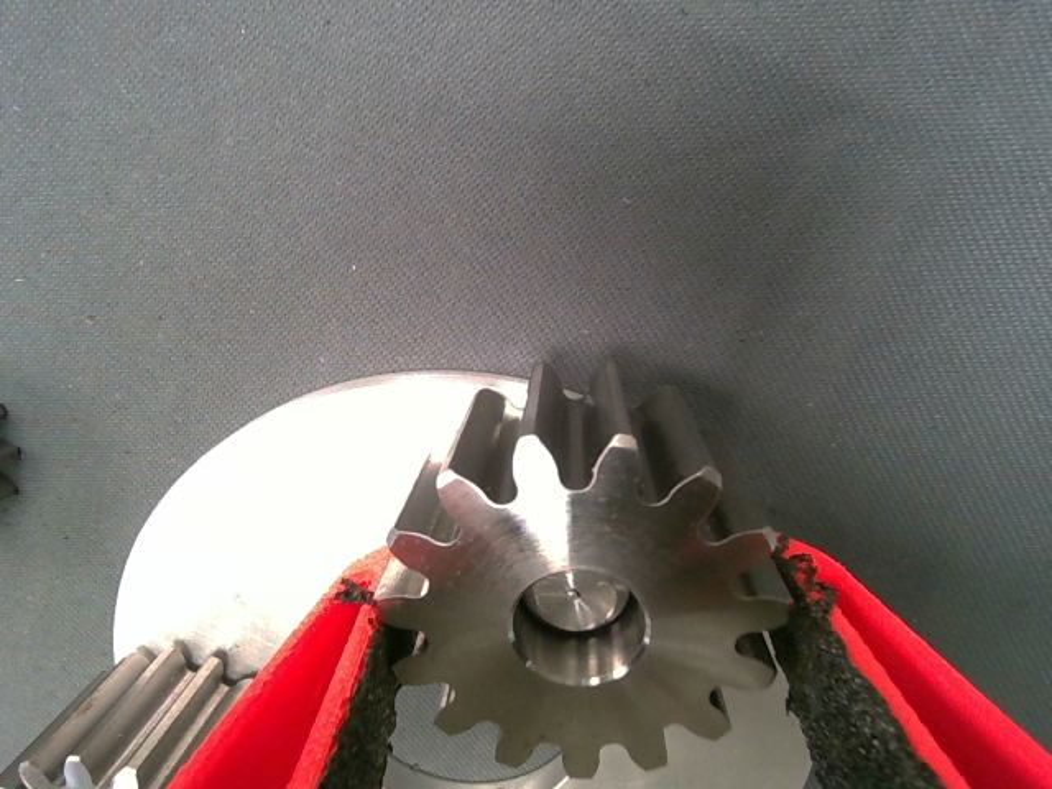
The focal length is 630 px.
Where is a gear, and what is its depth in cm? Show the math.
Pixel: (579, 599)
Edges: (465, 423), (663, 727)
Span in the image = sqrt((663 - 465)**2 + (727 - 423)**2) = 363 px
Real span ~ 4.5 cm
Distance = focal length * real span / span in the image = 630 * 4.5 / 363 = 7.8 cm
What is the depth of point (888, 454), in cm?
11.1
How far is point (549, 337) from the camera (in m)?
0.11
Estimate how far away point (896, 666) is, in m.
0.07
